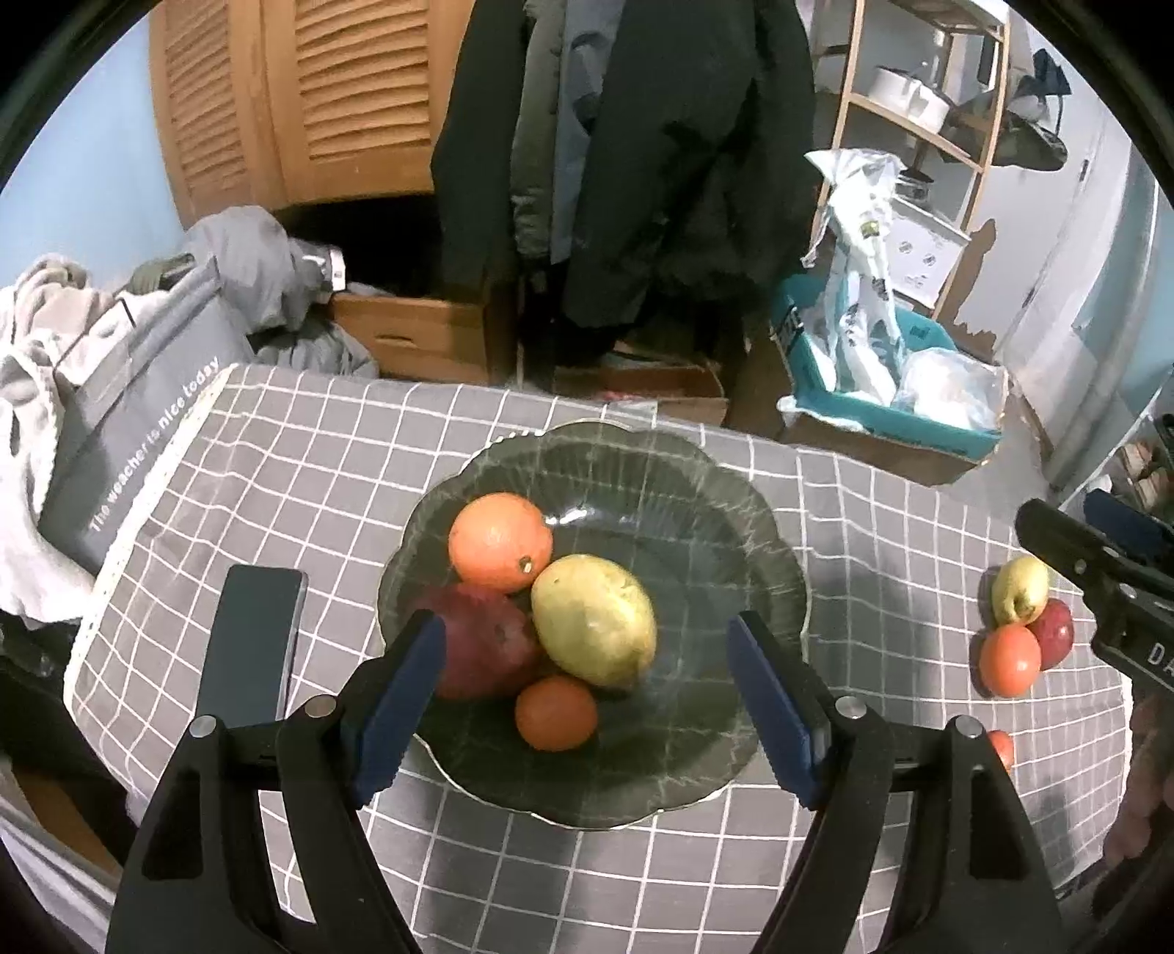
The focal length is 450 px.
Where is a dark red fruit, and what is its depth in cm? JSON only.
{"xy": [480, 649], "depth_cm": 20.7}
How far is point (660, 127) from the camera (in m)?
0.323
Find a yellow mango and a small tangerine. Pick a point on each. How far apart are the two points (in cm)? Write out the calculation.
Yellow mango: at (593, 620), depth ~ 22.0 cm
Small tangerine: at (555, 713), depth ~ 21.0 cm
Gap across the image ~ 5.2 cm
Depth gap = 22.0 - 21.0 = 1.0 cm
Total distance = sqrt(gap across the image**2 + depth gap**2) = sqrt(5.2**2 + 1.0**2) = 5.3 cm
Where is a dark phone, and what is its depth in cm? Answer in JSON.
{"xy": [253, 646], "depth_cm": 23.6}
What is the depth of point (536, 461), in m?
0.328
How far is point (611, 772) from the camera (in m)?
0.215
